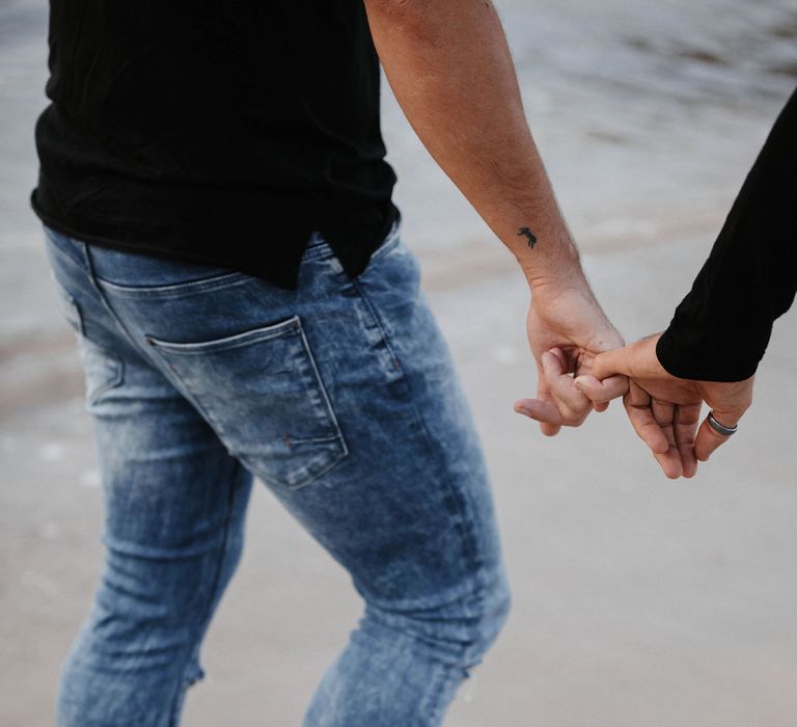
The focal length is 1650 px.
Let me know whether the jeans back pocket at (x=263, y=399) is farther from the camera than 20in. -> Yes.
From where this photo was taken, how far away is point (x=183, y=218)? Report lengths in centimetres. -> 132.5cm.
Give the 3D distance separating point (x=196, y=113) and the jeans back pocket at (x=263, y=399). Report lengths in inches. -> 9.5in.
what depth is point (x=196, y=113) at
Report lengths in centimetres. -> 131.1cm.
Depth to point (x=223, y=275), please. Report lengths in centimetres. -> 133.4cm.
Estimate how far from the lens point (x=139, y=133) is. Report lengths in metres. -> 1.326m.
